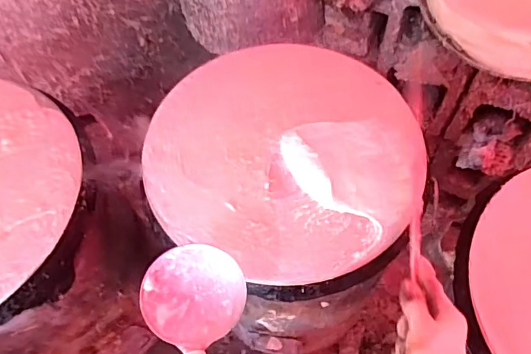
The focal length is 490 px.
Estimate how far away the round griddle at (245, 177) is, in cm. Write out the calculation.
Opposite edges: (141, 164), (426, 164)
Physical span ≈ 38.0 cm
Span in the image = 426 - 141 = 285 px
Distance from the camera = focal length × physical span / span in the image = 490 × 38.0 / 285 = 65.3 cm
